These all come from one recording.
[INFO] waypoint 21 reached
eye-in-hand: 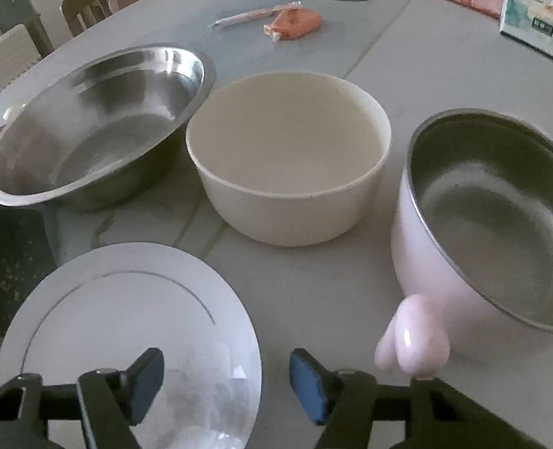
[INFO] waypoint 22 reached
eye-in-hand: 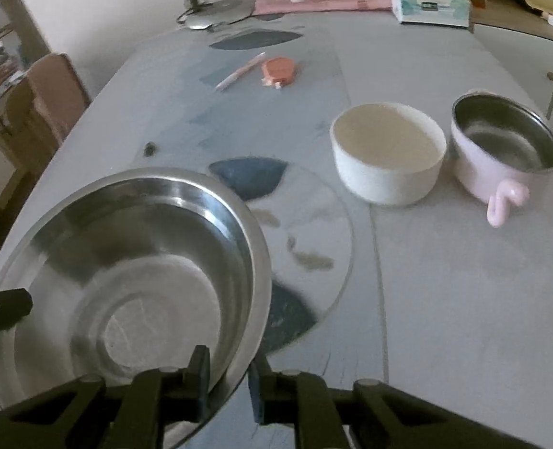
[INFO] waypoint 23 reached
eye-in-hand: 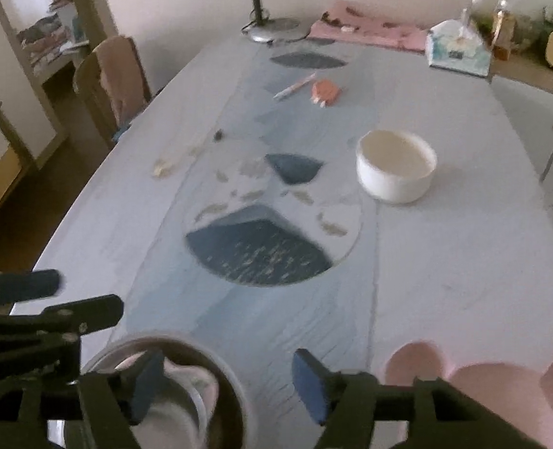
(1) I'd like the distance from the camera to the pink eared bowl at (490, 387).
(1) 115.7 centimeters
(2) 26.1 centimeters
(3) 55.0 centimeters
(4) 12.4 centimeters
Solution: (2) 26.1 centimeters
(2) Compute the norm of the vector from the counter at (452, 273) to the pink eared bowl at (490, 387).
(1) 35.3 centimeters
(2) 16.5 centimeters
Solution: (2) 16.5 centimeters
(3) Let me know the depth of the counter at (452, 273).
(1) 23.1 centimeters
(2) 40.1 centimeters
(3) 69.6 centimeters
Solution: (2) 40.1 centimeters
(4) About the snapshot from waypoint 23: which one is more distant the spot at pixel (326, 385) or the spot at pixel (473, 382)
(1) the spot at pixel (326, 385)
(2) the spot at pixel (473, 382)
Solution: (2) the spot at pixel (473, 382)
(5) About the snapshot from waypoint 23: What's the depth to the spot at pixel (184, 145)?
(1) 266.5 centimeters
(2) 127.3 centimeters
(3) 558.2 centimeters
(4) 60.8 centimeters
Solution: (4) 60.8 centimeters
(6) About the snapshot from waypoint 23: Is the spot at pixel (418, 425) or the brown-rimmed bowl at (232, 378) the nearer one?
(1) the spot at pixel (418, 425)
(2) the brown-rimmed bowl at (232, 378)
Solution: (1) the spot at pixel (418, 425)
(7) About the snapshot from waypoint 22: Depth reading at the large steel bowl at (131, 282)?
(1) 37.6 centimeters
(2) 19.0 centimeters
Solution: (2) 19.0 centimeters
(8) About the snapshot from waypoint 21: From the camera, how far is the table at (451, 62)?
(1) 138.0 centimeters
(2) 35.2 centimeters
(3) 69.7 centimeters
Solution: (2) 35.2 centimeters
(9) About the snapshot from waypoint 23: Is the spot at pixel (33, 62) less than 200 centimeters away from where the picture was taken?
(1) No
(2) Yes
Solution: (1) No
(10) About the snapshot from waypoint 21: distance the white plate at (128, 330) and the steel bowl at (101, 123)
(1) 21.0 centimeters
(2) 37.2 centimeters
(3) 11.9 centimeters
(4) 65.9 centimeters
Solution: (1) 21.0 centimeters
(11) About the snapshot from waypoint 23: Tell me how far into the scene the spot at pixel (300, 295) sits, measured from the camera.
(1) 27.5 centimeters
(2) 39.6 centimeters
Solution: (2) 39.6 centimeters
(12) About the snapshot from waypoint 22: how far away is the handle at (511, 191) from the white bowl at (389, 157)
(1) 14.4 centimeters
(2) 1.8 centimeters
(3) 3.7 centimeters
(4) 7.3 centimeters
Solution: (1) 14.4 centimeters
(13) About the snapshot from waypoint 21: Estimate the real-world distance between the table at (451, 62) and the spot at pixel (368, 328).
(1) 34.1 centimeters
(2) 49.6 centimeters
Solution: (1) 34.1 centimeters
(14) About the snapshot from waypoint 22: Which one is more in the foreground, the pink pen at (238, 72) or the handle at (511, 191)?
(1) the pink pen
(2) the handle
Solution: (2) the handle
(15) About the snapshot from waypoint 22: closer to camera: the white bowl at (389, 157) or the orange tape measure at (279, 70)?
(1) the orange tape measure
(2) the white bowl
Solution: (2) the white bowl
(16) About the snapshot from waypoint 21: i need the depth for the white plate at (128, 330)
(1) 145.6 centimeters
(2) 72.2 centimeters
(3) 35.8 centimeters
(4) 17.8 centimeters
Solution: (4) 17.8 centimeters
